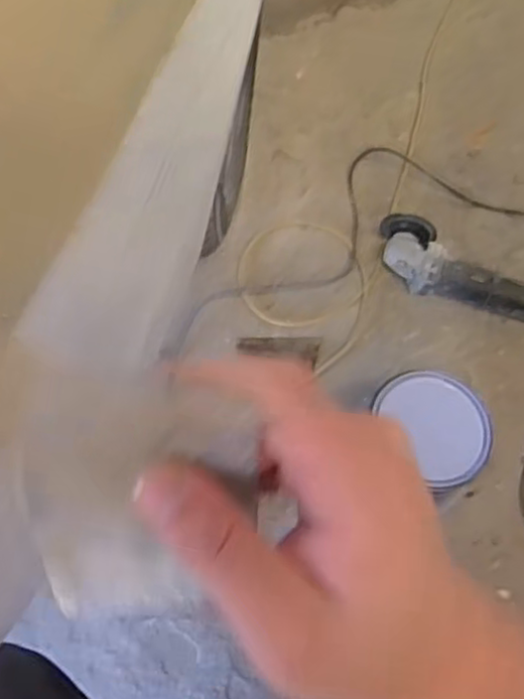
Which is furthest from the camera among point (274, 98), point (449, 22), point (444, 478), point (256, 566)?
point (449, 22)

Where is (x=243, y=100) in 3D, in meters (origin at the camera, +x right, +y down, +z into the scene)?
(-0.032, -0.432, 1.213)

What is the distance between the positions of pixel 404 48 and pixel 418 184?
332mm

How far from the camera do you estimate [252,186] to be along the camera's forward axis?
48.65 inches

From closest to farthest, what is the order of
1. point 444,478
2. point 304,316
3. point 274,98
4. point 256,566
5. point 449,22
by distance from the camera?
1. point 256,566
2. point 444,478
3. point 304,316
4. point 274,98
5. point 449,22

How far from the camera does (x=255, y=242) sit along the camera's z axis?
1.193 metres

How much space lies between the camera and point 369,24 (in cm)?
143.8

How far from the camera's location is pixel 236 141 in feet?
3.851

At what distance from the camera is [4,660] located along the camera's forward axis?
604 mm

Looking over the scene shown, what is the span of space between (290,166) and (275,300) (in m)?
0.279

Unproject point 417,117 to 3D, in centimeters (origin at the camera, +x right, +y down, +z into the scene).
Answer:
(29.7, -44.3, 133.3)

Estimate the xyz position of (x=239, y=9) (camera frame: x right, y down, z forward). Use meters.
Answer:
(-0.017, -0.263, 0.542)

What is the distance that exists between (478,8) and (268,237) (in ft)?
2.447

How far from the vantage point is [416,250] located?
1.113 m

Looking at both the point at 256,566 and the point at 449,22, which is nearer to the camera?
the point at 256,566

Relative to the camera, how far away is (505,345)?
112.5 centimetres

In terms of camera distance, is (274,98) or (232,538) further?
(274,98)

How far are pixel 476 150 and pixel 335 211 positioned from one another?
1.080 ft

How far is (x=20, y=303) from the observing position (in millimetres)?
343

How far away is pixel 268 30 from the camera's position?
139.1 centimetres

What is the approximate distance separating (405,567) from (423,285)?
948mm

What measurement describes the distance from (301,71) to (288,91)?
0.064 metres

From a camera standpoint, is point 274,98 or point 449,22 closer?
point 274,98
